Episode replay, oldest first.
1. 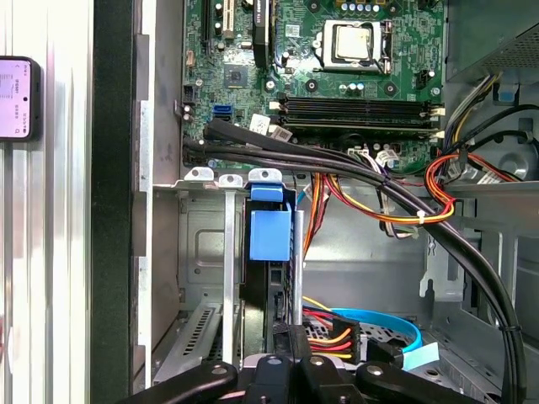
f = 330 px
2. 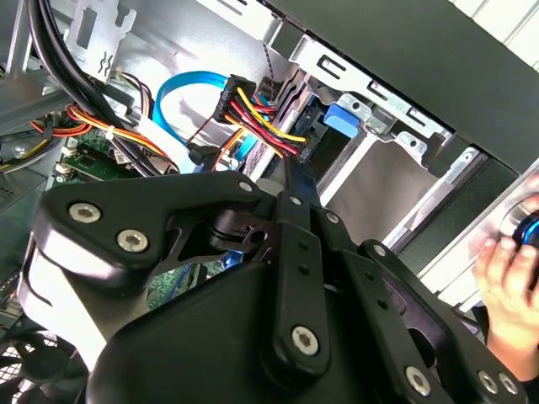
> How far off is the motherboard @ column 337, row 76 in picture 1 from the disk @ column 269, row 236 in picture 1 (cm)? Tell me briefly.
Looks like 20.6cm.
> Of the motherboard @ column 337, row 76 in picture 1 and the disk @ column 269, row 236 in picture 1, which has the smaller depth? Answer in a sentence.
That's the disk.
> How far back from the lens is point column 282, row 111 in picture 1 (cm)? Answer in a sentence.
It's 30.2cm away.
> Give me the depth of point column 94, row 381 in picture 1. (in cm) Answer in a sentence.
It's 15.7cm away.
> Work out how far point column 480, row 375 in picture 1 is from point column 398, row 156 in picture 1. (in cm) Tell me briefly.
Estimated: 19.0cm.
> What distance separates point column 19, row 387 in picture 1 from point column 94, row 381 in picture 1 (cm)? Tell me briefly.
25.8cm or so.
